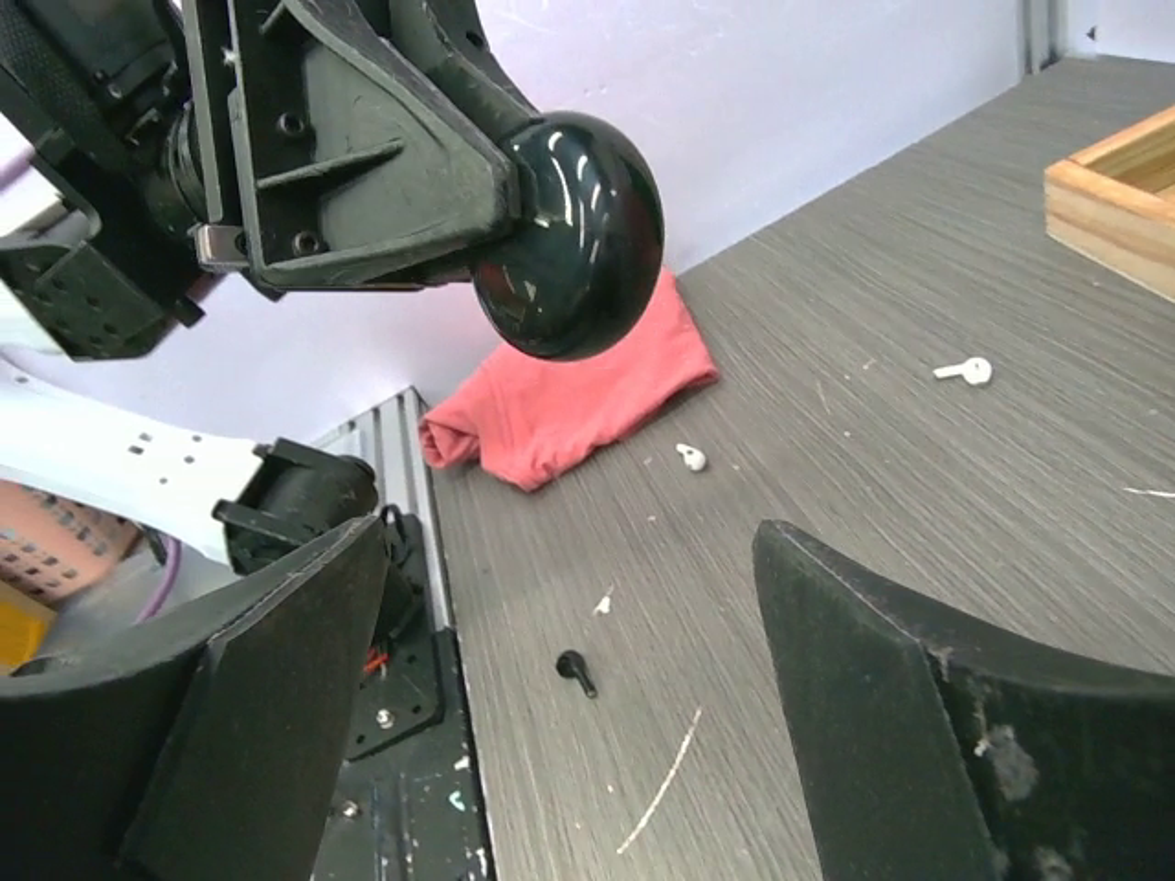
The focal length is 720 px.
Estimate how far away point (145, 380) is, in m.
0.693
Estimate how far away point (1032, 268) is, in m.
0.490
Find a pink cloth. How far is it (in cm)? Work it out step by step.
Pixel: (533, 417)
Endpoints: (436, 465), (689, 316)
Apparent size = √((689 − 436)² + (465 − 316)²) = 294 px
Physical size ≈ 24.1 cm
Distance from the camera = focal length × physical size ÷ apparent size = 720 × 24.1 ÷ 294 = 59.0 cm
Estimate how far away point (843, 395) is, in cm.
48.2
